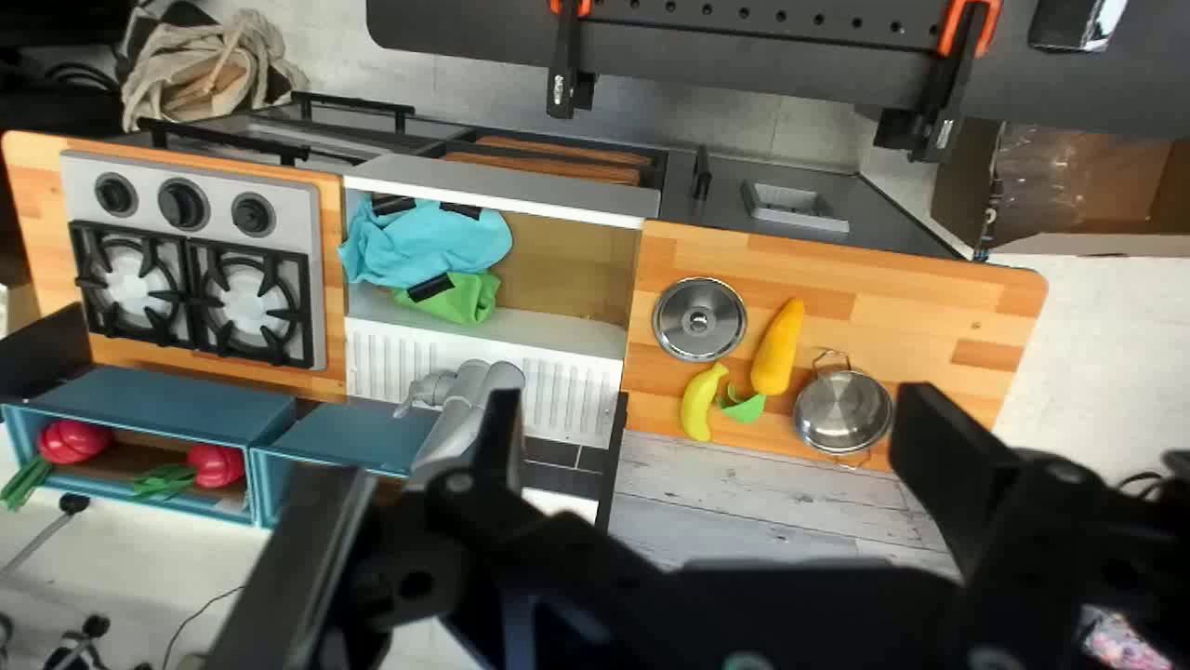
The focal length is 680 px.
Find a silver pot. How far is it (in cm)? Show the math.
Pixel: (842, 409)
Opposite edges: (842, 370), (842, 454)
Apparent size = 454 − 370 = 84 px
Actual size ≈ 8.8 cm
Distance from the camera = focal length × actual size / apparent size = 680 × 8.8 / 84 = 71.2 cm
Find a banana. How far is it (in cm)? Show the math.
Pixel: (698, 400)
Opposite edges: (691, 438), (710, 366)
Apparent size = √((710 − 691)² + (438 − 366)²) = 74 px
Actual size ≈ 8.6 cm
Distance from the camera = focal length × actual size / apparent size = 680 × 8.6 / 74 = 79.0 cm
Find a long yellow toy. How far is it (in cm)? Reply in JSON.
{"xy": [777, 355], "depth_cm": 69.3}
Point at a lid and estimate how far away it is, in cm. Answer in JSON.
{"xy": [698, 319], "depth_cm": 72.7}
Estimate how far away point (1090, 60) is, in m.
0.47
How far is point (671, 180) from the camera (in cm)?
92.8
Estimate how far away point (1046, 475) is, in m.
0.12
